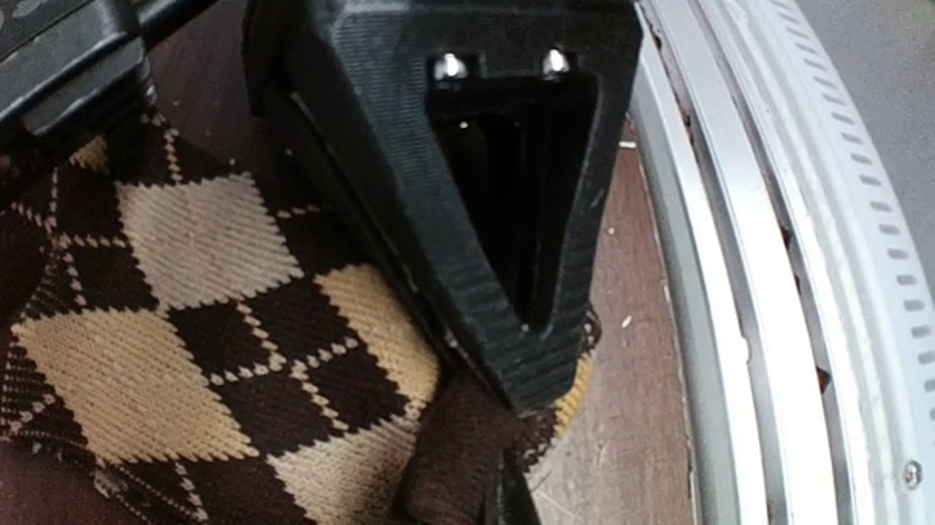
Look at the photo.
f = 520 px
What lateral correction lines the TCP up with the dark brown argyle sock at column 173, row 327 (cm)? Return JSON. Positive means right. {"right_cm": -5.9}
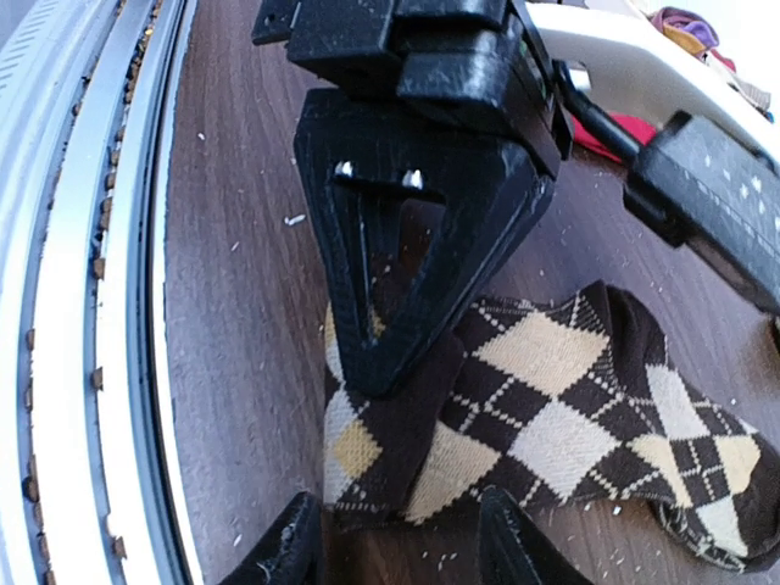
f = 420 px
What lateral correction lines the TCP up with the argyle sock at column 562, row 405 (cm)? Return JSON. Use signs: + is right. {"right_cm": 6.0}
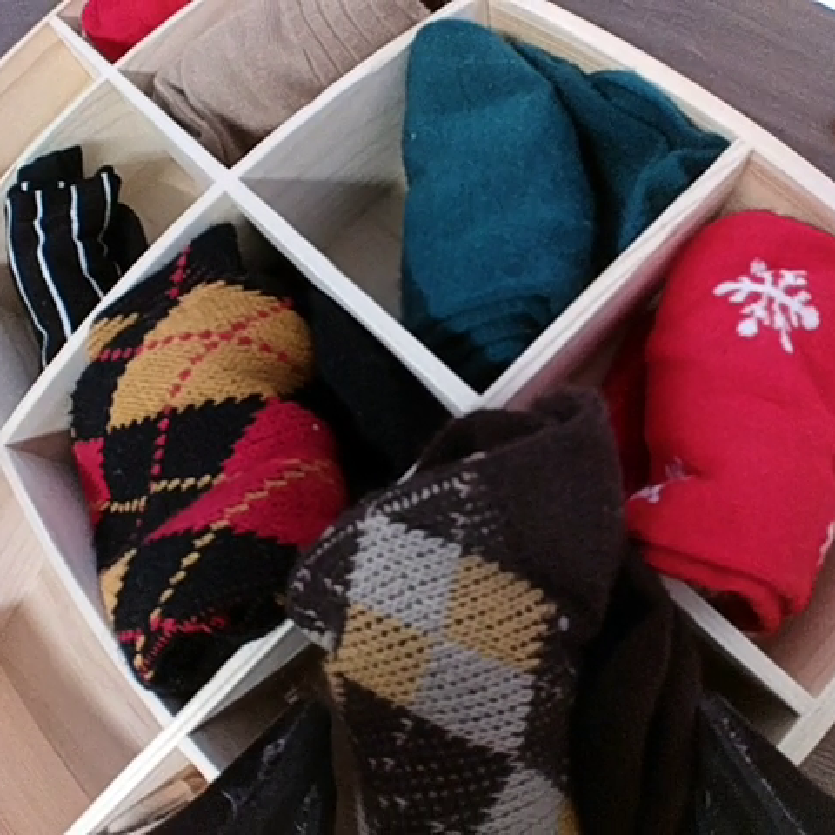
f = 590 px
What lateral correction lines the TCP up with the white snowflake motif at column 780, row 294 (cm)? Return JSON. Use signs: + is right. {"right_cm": 5.5}
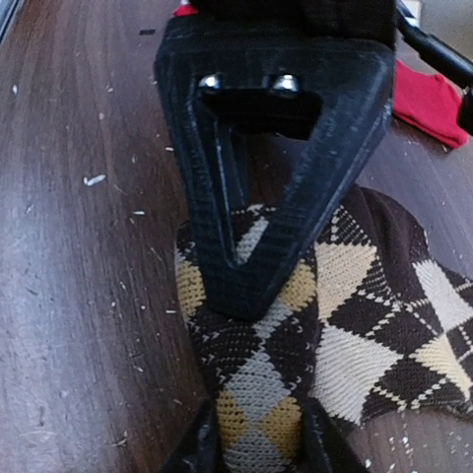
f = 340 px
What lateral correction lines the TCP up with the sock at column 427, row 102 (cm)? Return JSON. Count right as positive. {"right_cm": 13.1}
